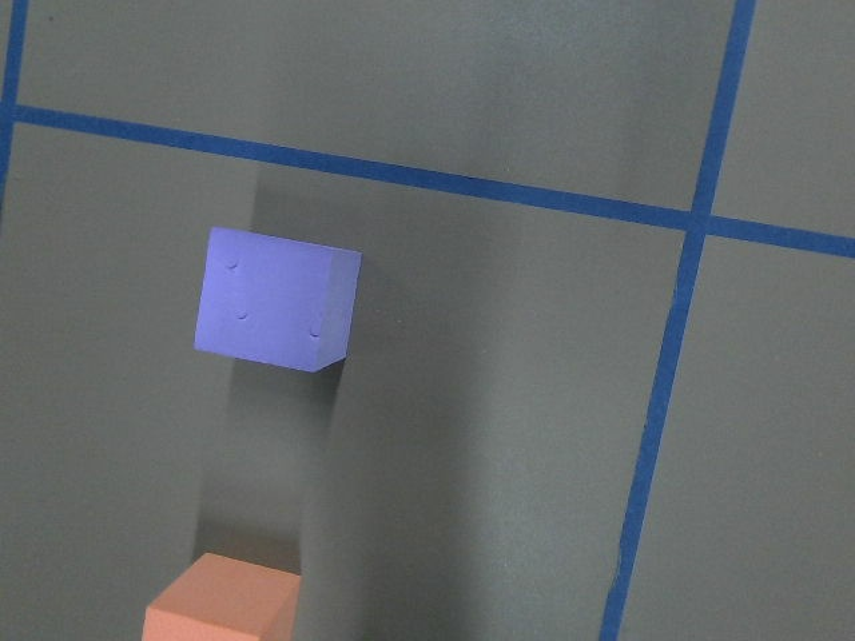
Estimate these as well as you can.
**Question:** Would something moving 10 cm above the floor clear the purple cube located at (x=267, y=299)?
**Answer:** Yes.

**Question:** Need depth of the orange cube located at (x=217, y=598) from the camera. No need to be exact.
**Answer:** 33 cm.

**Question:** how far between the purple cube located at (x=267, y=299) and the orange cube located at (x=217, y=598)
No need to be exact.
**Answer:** 17 cm.

